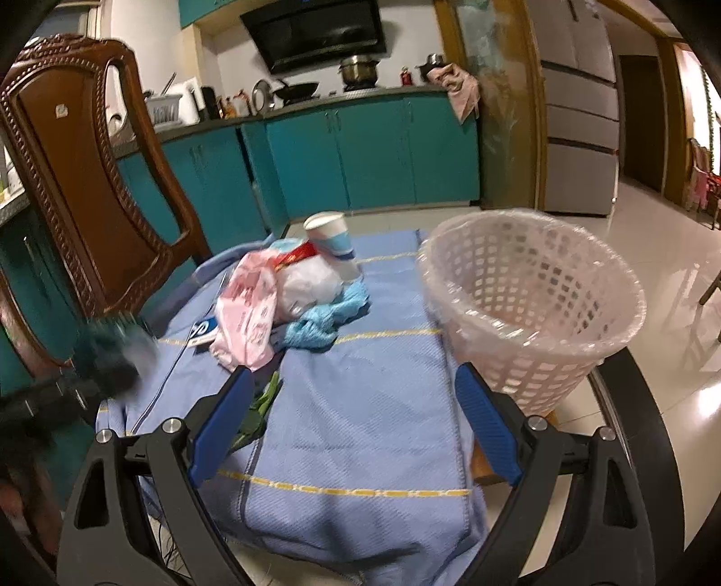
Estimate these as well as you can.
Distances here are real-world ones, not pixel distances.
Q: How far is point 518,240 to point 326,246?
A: 11.2 inches
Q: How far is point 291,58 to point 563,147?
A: 75.6 inches
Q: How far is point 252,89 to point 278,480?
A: 94.2 inches
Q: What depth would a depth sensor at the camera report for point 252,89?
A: 64.1 inches
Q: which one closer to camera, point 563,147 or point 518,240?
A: Point 518,240
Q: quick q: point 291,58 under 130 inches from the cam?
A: Yep
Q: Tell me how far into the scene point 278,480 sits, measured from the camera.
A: 6.6 inches
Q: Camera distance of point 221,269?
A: 19.4 inches
